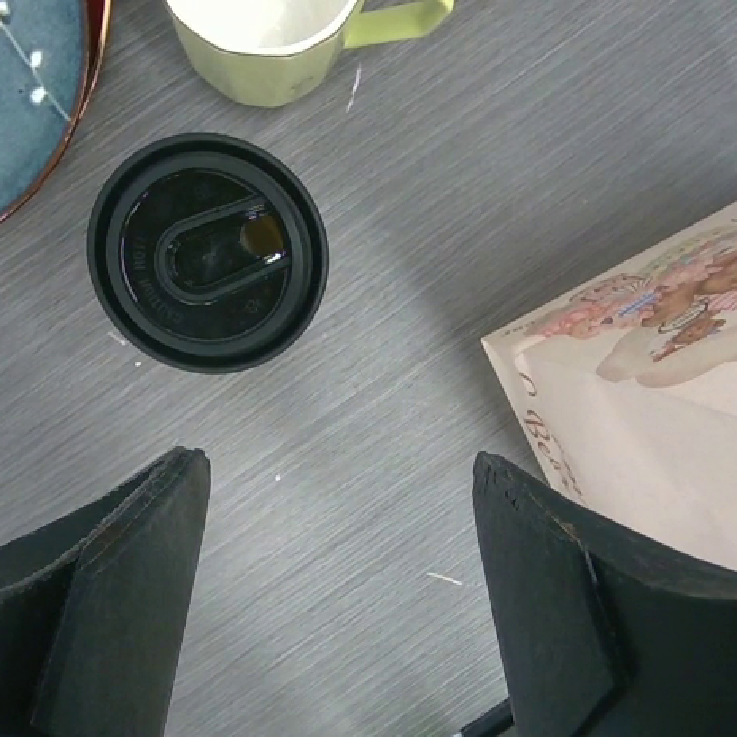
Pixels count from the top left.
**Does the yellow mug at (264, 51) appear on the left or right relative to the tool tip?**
Left, as far as I can tell.

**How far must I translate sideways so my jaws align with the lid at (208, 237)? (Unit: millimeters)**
Approximately 47 millimeters left.

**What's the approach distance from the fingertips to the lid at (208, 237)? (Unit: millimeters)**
102 millimeters along the approach axis.

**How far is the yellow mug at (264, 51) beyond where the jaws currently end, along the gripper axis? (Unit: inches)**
Estimated 5.9 inches.

